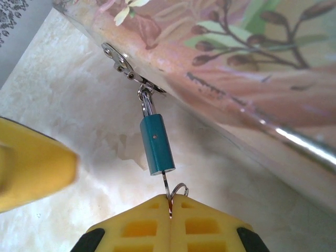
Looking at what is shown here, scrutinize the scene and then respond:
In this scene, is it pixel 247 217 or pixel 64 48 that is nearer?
pixel 247 217

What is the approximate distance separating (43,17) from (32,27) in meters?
0.042

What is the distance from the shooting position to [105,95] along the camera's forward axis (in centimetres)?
22.2

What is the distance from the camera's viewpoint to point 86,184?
7.19 inches

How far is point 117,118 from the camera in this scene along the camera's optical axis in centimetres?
19.5

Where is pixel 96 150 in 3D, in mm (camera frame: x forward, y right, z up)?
(194, -67, -21)

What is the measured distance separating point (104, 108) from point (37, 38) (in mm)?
433

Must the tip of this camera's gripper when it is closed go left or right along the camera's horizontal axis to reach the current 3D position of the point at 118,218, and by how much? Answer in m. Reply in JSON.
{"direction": "left", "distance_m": 0.017}

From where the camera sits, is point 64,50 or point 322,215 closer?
point 322,215

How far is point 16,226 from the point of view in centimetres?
21.8

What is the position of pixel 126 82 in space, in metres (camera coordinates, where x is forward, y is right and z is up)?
(0.210, -0.042, 0.047)

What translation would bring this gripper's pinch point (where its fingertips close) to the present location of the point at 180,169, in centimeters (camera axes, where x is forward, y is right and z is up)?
(4.3, 0.7, 0.8)

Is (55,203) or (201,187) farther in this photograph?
(55,203)

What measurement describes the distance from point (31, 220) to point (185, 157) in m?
0.182

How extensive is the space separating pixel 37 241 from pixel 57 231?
1.21 inches

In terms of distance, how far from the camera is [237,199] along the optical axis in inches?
4.32

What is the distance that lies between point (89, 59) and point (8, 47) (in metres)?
0.429

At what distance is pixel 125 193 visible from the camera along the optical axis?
0.154m

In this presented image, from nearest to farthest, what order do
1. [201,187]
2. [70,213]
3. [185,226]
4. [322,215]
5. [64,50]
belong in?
[185,226], [322,215], [201,187], [70,213], [64,50]

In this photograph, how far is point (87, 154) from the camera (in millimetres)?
200

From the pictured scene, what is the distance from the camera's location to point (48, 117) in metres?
0.282

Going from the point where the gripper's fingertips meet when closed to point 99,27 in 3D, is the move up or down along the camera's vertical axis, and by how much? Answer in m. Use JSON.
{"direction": "up", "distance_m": 0.079}

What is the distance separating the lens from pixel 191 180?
129mm

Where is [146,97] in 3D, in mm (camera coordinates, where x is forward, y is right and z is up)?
(96, -10, 14)

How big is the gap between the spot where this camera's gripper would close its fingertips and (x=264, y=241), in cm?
4.8

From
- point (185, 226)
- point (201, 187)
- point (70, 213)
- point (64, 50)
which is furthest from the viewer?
point (64, 50)

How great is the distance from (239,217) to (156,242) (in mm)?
65
